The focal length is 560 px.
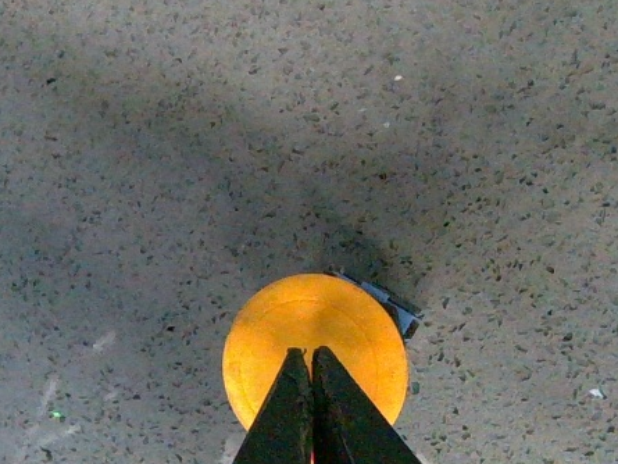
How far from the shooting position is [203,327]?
0.629ft

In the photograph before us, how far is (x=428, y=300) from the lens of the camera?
7.05 inches

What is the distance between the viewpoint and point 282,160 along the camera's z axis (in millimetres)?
189

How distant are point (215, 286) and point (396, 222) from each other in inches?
2.56

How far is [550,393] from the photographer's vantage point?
0.172 metres

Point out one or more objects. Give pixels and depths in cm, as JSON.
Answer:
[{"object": "orange cap", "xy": [313, 316], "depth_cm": 10.9}]

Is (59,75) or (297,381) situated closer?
(297,381)

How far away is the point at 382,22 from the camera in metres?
0.186

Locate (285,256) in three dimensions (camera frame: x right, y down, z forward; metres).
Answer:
(-0.008, 0.008, 0.188)

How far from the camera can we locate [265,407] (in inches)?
3.16

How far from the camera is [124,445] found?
0.194 metres

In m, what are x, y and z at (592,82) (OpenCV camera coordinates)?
(0.085, -0.045, 0.174)

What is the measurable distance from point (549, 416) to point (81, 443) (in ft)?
0.526

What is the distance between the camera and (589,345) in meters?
0.171

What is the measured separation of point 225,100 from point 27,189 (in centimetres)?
8.7

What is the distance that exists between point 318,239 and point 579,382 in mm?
90

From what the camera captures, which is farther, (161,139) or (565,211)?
(161,139)

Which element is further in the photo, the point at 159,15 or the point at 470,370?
the point at 159,15
